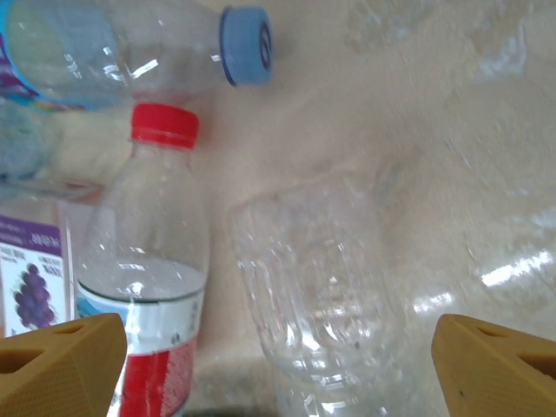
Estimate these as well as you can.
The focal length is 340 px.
[request] How much distance separates the camera from pixel <189, 50>? [millimeters]
[reply] 154
[request] Which of these two is further from the camera: pixel <433, 81>, pixel <395, 340>?
[reply] pixel <395, 340>
[request] What distance separates the red-capped bottle at <148, 261> from pixel <532, 262>? [millimeters]
[reply] 173
[request] Straight-line distance, pixel <395, 340> to pixel <189, 50>? [millimeters]
[reply] 174
[request] Estimate the distance from the camera to the red-capped bottle at <148, 261>. [millimeters]
[reply] 160
[request] So how far away from us is pixel <164, 192> in this picture? [millimeters]
[reply] 168
